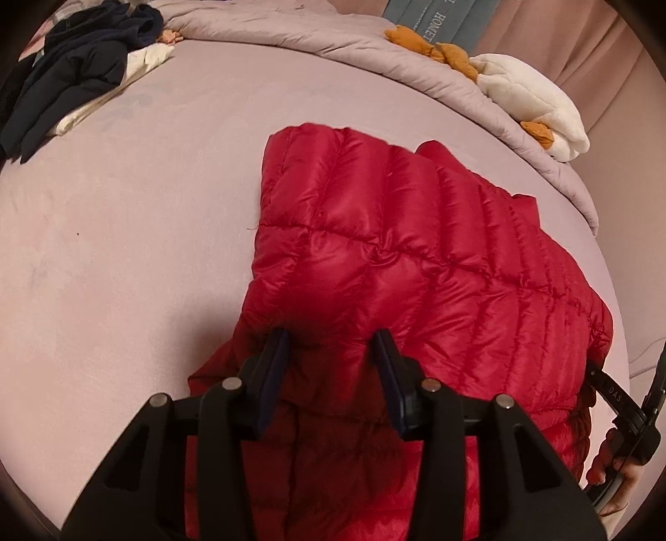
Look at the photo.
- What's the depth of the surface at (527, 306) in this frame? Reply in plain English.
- Along the camera's viewing axis, the surface at (527, 306) is 4.8 in out.
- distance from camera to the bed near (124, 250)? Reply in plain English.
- Looking through the camera, the bed near (124, 250) is about 5.2 in away.
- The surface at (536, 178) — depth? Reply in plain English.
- Looking through the camera, the surface at (536, 178) is about 18.5 in away.
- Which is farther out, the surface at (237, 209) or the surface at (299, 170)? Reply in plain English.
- When the surface at (237, 209) and the surface at (299, 170) are compared by camera distance, the farther is the surface at (237, 209).
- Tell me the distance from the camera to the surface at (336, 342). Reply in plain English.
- From the look of it, the surface at (336, 342) is 4.1 in from the camera.
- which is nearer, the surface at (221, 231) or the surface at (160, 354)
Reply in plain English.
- From the camera's viewpoint, the closer of the surface at (221, 231) and the surface at (160, 354) is the surface at (160, 354).
